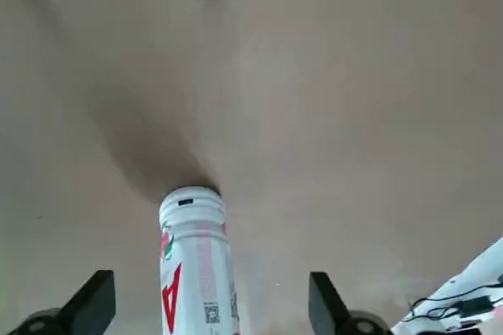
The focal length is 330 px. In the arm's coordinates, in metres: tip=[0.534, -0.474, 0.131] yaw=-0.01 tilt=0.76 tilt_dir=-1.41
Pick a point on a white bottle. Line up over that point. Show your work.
White bottle: at (200, 321)
Where the gripper would land: (192, 99)
Offset right in the picture ≈ -0.015 m, after correcting for the viewing angle (in raw pixels, the point is right of the landing spot)
Offset up in the picture ≈ -0.113 m
Picture right, in the arm's axes = (cos(yaw), sin(yaw)) = (cos(-0.01), sin(-0.01)) = (1.000, -0.010)
Picture up, in the arm's axes = (-sin(yaw), cos(yaw)) = (0.010, 1.000)
Move = offset right * picture right + offset up * picture up = -0.015 * (1.000, -0.010) + (-0.113) * (0.010, 1.000) = (-0.016, -0.113) m
Goal = tip + move = (0.534, -0.474) + (-0.016, -0.113) = (0.518, -0.587) m
Distance to move = sqrt((-0.016)^2 + (-0.113)^2) = 0.114 m
Lined up before moving (within 0.02 m)? 0.114 >= 0.02, so no
